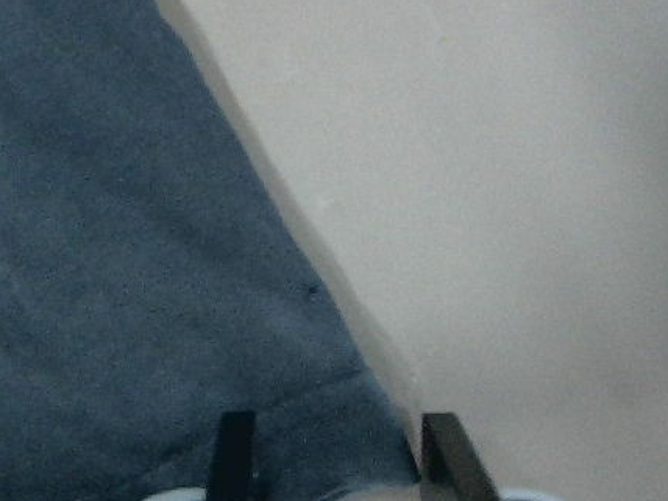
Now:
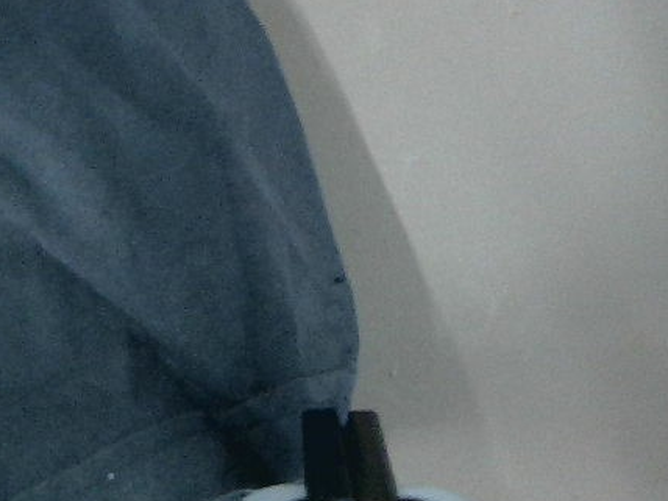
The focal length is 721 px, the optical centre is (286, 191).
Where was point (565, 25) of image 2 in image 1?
[501, 52]
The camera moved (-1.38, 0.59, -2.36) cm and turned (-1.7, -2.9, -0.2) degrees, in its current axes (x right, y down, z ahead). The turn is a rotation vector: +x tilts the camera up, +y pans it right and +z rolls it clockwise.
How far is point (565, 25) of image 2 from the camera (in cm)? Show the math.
In image 1: (501, 52)
Lens distortion: small
Without the rotation = (501, 52) rotated by (1.7, 2.9, 0.2) degrees = (543, 28)
Shift in x = 543 - 565 = -22 px
Pixels from centre = 543 - 286 = 257 px
Depth = (focal length * move right - pixels from centre * move ahead) / shift = (721 * (-1.38) - 257 * (-2.36)) / (-22) = (-994.98 - (-606.52)) / (-22) = -388.46 / (-22) = 17.7 cm
